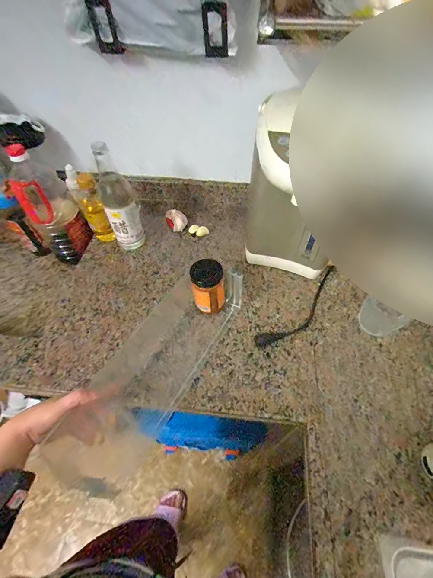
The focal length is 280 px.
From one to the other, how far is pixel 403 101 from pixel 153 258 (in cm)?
60.2

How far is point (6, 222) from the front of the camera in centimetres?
69.6

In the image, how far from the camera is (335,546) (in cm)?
35.9

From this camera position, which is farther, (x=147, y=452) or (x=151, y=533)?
(x=147, y=452)

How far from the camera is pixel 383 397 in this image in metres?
0.470

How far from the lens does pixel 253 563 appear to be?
904 millimetres

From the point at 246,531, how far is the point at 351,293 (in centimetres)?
91.4

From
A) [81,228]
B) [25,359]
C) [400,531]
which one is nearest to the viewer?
[400,531]

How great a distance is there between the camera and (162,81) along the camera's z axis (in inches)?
25.60

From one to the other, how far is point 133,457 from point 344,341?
961 mm

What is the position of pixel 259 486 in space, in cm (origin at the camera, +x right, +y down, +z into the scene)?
(15.7, 72.1, 101.9)

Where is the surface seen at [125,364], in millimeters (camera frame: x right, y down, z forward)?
(-164, 137, 505)

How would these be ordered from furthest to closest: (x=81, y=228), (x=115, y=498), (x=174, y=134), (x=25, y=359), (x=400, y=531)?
(x=115, y=498) → (x=174, y=134) → (x=81, y=228) → (x=25, y=359) → (x=400, y=531)

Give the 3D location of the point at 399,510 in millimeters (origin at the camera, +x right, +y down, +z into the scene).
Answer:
(249, 301, 380)

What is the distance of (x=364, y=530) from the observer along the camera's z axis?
1.208 ft

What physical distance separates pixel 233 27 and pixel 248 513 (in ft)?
4.335

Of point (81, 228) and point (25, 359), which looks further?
point (81, 228)

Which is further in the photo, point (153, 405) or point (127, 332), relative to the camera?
point (127, 332)

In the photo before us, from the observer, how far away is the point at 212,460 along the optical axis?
3.496 ft

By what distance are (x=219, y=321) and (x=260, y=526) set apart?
2.836 ft

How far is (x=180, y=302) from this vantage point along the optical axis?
581mm

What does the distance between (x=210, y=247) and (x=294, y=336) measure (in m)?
0.286

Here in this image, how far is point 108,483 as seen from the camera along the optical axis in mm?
1039
